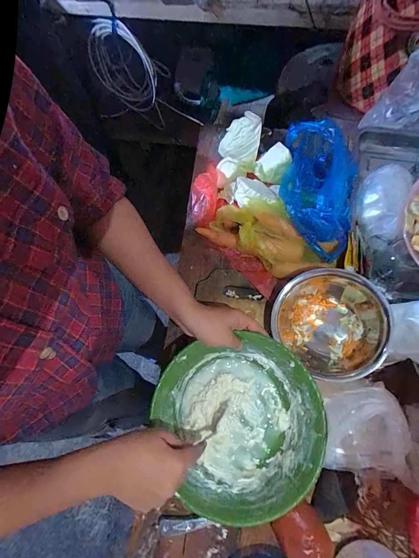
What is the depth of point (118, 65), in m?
1.13
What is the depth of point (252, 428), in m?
0.39
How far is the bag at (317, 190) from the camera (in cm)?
54.5
